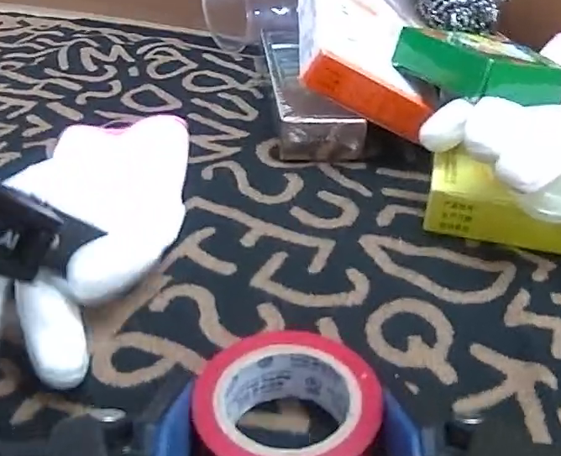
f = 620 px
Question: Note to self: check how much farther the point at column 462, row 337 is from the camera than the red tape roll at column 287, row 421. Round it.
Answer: 4 centimetres.

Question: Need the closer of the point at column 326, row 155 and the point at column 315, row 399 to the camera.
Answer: The point at column 315, row 399.

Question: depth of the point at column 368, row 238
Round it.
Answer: 23 centimetres.

